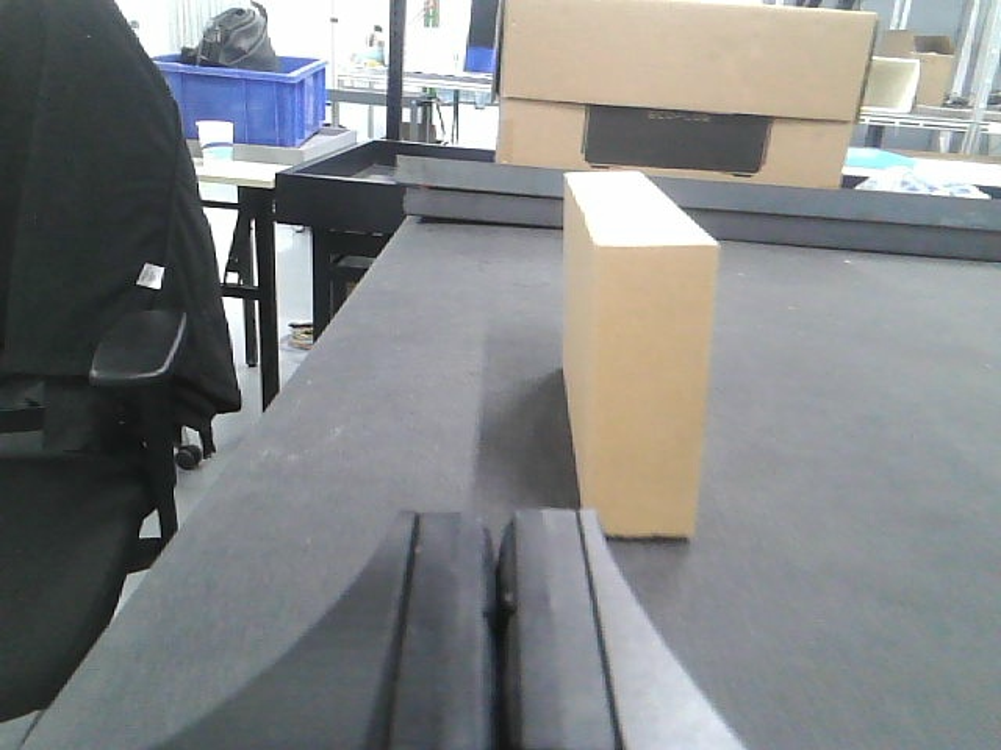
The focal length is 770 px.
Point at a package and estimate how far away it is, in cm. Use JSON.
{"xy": [642, 261], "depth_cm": 33.6}
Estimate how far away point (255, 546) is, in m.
0.37
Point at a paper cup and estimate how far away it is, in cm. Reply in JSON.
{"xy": [213, 132], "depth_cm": 156.6}
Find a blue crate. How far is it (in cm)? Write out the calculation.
Pixel: (272, 108)
Edge pixels: (239, 140), (240, 69)
Size in pixels = sqrt((240 - 239)^2 + (140 - 69)^2) = 71 px
Actual size ≈ 14.7 cm
Distance = focal length * actual size / size in pixels = 770 * 14.7 / 71 = 159.4 cm
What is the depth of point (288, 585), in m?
0.34
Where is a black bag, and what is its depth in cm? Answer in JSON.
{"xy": [235, 39], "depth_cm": 165.4}
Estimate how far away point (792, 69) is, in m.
0.99
